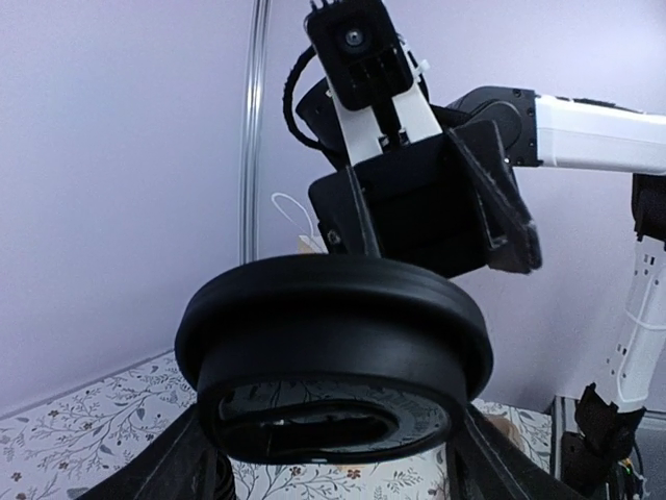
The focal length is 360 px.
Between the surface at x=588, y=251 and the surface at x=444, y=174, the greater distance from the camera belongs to the surface at x=588, y=251.
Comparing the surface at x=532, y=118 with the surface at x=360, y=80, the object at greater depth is the surface at x=532, y=118.
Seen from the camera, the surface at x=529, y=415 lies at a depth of 49.6 centimetres.
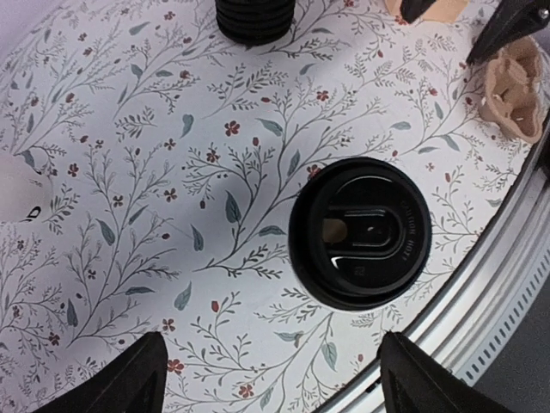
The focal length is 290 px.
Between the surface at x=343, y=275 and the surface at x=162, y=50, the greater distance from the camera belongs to the surface at x=162, y=50.
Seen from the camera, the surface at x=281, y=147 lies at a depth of 29.4 centimetres.
